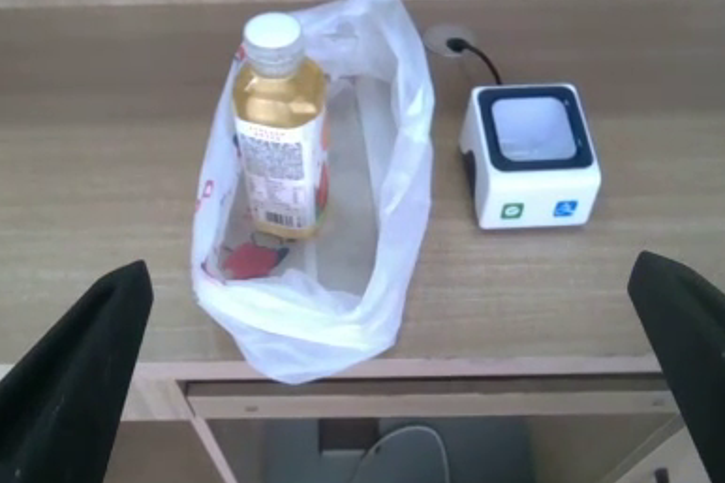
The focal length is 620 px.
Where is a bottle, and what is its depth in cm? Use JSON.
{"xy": [282, 79], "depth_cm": 38.7}
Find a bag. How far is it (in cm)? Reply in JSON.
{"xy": [312, 314], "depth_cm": 37.2}
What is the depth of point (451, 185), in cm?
53.9
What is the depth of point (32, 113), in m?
0.594
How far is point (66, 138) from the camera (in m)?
0.576
